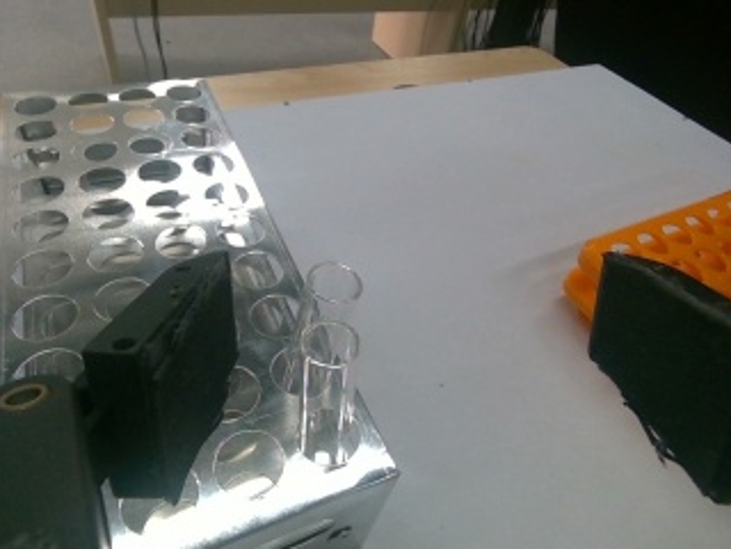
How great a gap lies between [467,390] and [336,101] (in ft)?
0.954

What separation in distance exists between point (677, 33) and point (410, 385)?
1195mm

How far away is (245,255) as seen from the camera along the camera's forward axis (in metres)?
0.191

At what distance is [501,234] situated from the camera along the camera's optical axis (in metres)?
0.341

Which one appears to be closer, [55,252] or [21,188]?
[55,252]

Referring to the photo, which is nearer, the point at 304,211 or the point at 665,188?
the point at 304,211

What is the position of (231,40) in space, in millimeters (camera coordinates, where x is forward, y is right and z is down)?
(2085, -565, -989)

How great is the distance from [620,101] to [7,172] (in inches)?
21.45

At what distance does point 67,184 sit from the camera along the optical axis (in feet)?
0.676

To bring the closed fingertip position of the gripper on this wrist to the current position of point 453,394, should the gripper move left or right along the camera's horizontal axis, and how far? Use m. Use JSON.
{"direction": "right", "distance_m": 0.034}

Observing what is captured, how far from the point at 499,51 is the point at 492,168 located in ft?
1.005

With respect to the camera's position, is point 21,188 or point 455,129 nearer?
point 21,188

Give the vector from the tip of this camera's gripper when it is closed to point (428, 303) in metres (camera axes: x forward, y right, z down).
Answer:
(0.175, 0.027, 0.015)

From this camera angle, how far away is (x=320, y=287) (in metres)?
0.134

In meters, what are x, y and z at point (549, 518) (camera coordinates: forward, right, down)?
(0.211, 0.079, 0.104)

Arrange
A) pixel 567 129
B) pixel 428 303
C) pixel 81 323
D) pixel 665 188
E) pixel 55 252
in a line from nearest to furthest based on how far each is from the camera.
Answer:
pixel 81 323 → pixel 55 252 → pixel 428 303 → pixel 665 188 → pixel 567 129

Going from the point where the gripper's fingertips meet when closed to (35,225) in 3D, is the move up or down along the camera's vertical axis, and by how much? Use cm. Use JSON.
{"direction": "up", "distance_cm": 2.1}

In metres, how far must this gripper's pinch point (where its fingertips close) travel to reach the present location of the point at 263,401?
0.066

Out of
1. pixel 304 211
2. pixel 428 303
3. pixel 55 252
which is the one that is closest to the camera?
pixel 55 252

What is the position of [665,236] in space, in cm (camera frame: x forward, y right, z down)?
(27.9, 17.0, -2.1)

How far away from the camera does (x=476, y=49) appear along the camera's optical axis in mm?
1721

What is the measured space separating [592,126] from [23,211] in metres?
0.464

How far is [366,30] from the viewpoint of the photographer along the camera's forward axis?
235.3 cm

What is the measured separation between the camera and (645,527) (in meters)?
0.214

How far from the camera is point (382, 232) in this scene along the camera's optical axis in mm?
325

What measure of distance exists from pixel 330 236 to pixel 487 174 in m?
0.151

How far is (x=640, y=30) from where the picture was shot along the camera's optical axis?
1.153m
